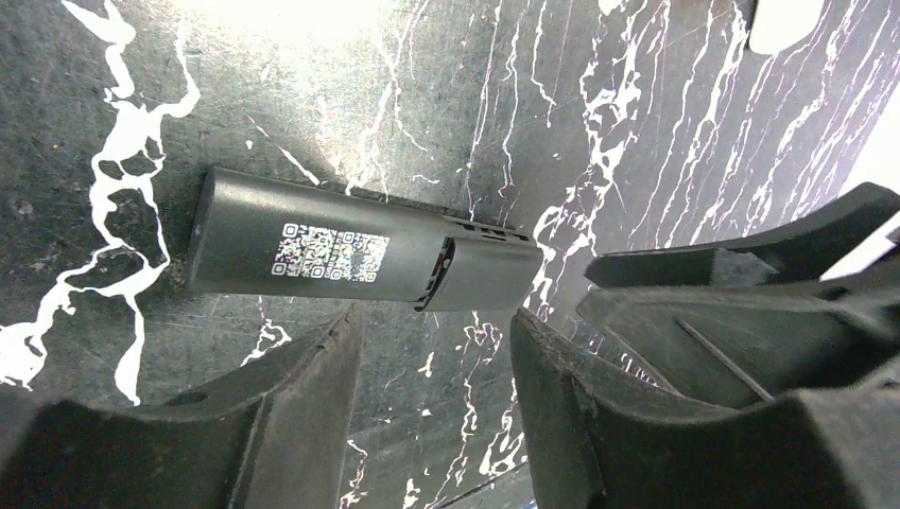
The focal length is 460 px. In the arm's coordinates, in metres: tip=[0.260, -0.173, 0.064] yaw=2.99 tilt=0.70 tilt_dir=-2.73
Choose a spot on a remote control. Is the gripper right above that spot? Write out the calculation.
Remote control: pixel (361, 255)
Spot straight below the gripper: (382, 268)
Offset right in the image ≈ -0.008 m
Offset up in the image ≈ 0.008 m
Image right, in the arm's axes = (cos(yaw), sin(yaw)) = (cos(2.99), sin(2.99)) = (-0.989, 0.151)
Image up, in the arm's axes = (-sin(yaw), cos(yaw)) = (-0.151, -0.989)
Move = offset right · image right + offset up · image up = -0.008 · (-0.989, 0.151) + 0.008 · (-0.151, -0.989) = (0.007, -0.009) m
New position = tip + move = (0.260, -0.173) + (0.007, -0.009) = (0.267, -0.182) m
Distance to move = √(0.007² + (-0.009)²) = 0.011 m
Lined up (within 0.02 m)? 0.011 < 0.02, so yes
